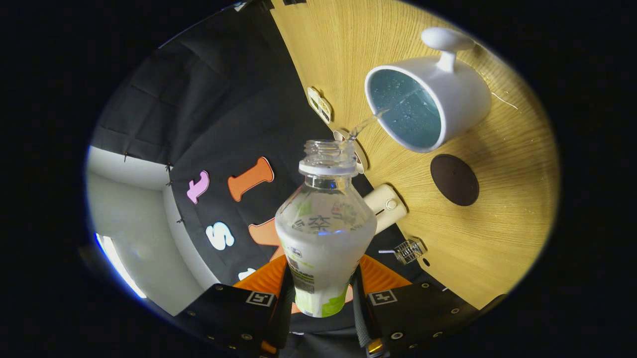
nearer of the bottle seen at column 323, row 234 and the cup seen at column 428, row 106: The bottle
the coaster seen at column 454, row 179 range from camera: 19 centimetres
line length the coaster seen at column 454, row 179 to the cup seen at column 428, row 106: 14 centimetres
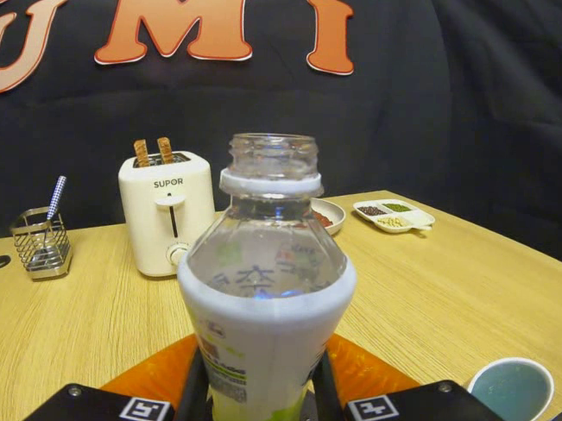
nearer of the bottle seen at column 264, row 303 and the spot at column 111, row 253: The bottle seen at column 264, row 303
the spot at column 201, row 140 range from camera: 59 centimetres
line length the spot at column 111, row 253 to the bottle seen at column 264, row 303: 43 centimetres
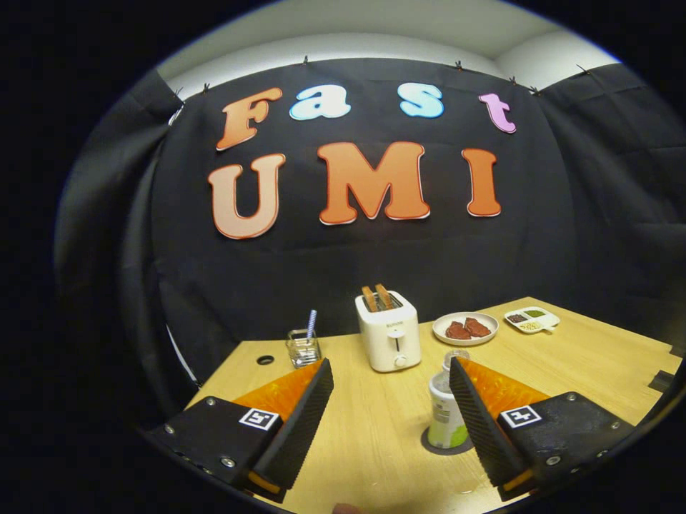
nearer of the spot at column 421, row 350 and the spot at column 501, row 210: The spot at column 421, row 350
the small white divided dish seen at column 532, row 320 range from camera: 52 centimetres
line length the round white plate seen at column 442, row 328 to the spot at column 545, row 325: 33 centimetres
